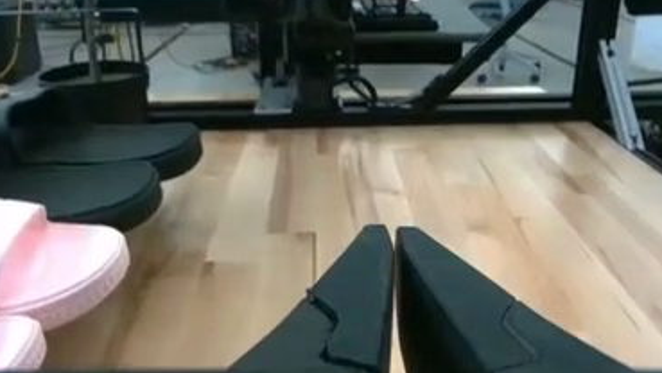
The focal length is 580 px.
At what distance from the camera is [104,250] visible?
351 mm

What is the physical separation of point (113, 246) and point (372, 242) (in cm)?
29.3

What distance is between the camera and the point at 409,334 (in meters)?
0.089

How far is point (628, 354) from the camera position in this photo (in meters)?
0.368

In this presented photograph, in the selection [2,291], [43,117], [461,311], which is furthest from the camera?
[43,117]

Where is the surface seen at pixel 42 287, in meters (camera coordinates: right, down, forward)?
(-0.159, 0.056, 0.325)

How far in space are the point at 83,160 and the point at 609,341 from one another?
1.501 feet

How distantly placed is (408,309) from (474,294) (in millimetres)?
14

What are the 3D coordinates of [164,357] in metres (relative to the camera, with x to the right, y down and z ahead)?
(-0.099, 0.101, 0.352)

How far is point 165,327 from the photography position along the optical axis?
14.90 inches

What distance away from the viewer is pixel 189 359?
35.2 cm

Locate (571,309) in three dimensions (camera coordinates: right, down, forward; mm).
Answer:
(168, 85, 408)

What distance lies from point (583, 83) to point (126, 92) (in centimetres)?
57.6

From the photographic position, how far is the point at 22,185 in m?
0.485

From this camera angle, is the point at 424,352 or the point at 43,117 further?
the point at 43,117

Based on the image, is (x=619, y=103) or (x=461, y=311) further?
(x=619, y=103)

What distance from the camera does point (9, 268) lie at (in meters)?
0.322

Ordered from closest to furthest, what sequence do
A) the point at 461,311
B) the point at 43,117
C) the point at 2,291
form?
the point at 461,311 < the point at 2,291 < the point at 43,117

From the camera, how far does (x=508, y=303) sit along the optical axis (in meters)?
0.074

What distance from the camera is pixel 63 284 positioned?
1.076 feet

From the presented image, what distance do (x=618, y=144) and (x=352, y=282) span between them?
69.4cm
